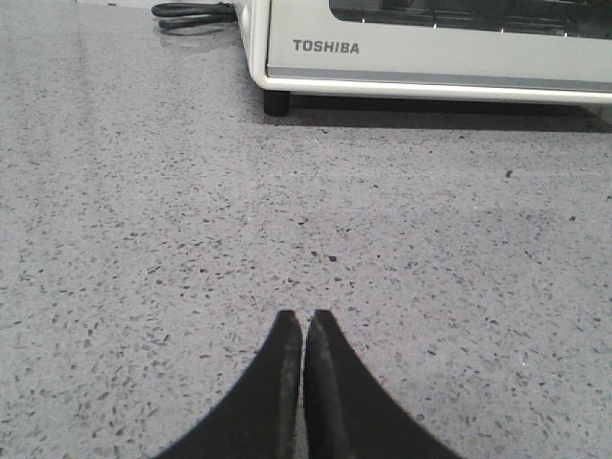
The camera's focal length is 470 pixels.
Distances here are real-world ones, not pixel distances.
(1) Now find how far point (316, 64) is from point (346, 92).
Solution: Roughly 1.0 in
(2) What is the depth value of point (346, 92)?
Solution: Roughly 11.1 in
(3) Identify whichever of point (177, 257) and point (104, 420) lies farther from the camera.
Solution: Point (177, 257)
